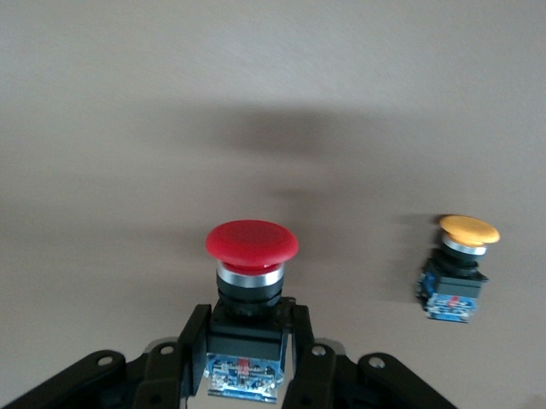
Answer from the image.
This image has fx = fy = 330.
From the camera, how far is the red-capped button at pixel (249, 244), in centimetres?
13.4 cm.
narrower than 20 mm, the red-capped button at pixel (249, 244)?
No.
